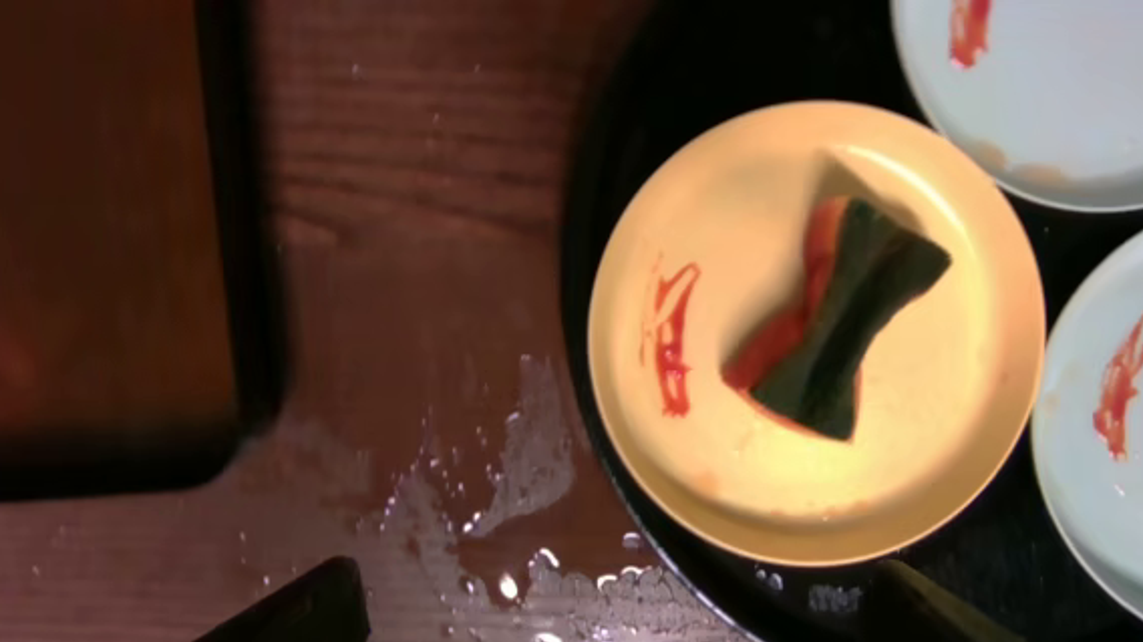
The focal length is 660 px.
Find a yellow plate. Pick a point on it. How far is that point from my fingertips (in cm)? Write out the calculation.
Where the fingertips would meet: at (608, 594), depth ~ 9.5 cm
Yellow plate: at (799, 500), depth ~ 28.3 cm
Ahead = object depth - fingertip depth = 28.3 - 9.5 = 18.8 cm
Right of the fingertips ~ 8.1 cm
Down from the fingertips ~ 2.5 cm
Straight-line distance = sqrt(ahead**2 + right**2 + down**2) = sqrt(18.8**2 + 8.1**2 + 2.5**2) = 20.6 cm
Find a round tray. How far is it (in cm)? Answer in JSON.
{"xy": [727, 57], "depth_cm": 27.0}
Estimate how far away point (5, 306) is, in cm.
26.8
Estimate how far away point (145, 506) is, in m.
0.278
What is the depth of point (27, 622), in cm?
27.9
